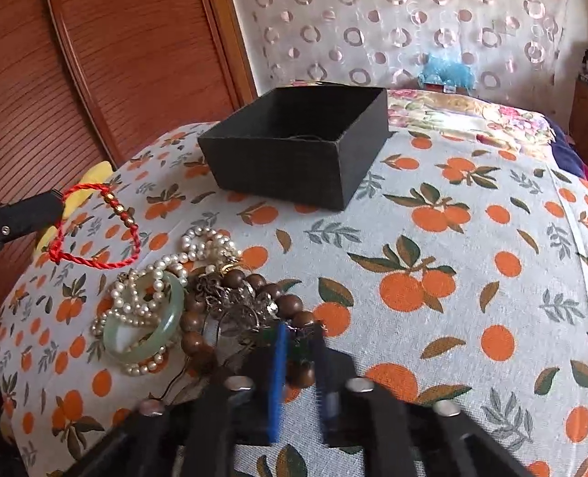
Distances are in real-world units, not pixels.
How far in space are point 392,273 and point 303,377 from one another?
0.080 m

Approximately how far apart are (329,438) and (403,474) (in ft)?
0.086

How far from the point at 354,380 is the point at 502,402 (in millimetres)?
91

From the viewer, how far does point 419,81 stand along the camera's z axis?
1.569 meters

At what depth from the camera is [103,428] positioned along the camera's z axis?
0.376ft

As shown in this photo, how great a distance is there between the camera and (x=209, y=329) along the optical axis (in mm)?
154

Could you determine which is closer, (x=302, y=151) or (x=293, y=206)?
(x=302, y=151)

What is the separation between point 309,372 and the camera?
118 millimetres

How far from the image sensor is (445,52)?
139.2 centimetres

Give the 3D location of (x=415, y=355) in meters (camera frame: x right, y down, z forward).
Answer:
(0.060, 0.057, 0.121)

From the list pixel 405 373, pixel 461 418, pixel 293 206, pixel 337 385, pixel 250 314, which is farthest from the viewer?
pixel 293 206

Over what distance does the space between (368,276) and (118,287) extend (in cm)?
17.4

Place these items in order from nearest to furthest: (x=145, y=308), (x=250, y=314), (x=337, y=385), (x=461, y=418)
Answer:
1. (x=461, y=418)
2. (x=337, y=385)
3. (x=250, y=314)
4. (x=145, y=308)

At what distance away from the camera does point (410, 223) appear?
7.18 inches

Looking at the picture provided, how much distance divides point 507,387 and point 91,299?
0.301 meters

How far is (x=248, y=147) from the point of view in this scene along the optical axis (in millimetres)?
200

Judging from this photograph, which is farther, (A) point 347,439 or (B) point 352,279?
(B) point 352,279

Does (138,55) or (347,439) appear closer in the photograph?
(347,439)

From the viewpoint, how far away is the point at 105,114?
0.723 meters

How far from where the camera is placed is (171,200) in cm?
27.2

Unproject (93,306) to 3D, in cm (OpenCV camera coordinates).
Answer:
(-17.0, 5.4, 19.0)

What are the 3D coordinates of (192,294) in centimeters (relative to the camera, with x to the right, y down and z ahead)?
(-6.2, 3.3, 16.2)

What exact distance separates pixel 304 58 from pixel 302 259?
2.192 meters
